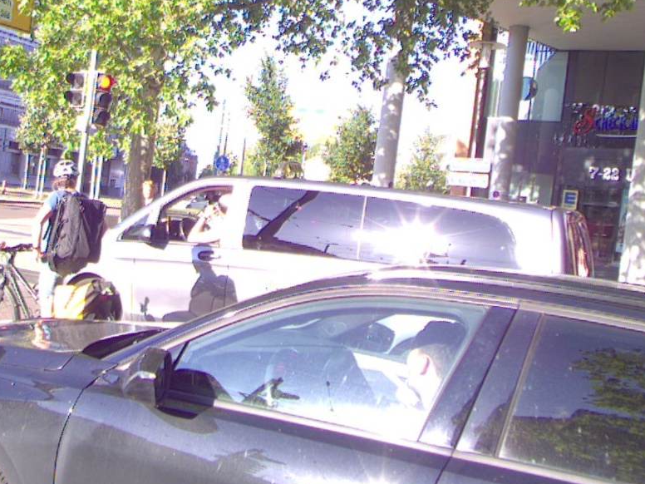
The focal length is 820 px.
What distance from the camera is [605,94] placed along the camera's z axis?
1644 inches

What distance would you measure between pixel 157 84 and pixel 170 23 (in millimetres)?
1278

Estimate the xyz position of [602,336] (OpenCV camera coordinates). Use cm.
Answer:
(67, 22, 216)

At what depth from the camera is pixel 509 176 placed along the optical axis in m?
36.7

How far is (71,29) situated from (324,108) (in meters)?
34.2

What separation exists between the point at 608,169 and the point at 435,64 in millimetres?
15499

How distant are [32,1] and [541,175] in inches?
1185

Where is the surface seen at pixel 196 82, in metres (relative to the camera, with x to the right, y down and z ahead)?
(-2.31, -2.79, 14.69)

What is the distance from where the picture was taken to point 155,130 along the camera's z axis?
15.2 meters

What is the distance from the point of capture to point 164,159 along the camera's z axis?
49.1 m

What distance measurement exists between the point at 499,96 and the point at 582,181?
6.92 metres

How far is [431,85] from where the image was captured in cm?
2210

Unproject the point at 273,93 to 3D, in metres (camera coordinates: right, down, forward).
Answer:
(-2.34, -6.60, 37.78)

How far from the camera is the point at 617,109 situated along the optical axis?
4395 centimetres

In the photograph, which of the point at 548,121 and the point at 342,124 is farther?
the point at 342,124

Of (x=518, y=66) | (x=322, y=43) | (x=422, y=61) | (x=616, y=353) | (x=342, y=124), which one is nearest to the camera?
(x=616, y=353)

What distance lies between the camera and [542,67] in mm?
41877

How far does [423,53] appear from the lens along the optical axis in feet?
66.7

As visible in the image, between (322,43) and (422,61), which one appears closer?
(322,43)

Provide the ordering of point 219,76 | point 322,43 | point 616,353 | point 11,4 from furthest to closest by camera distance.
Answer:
point 322,43 > point 219,76 > point 11,4 > point 616,353

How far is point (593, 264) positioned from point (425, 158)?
4855 cm

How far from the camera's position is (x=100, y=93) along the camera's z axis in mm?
12525

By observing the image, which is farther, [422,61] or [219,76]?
[422,61]
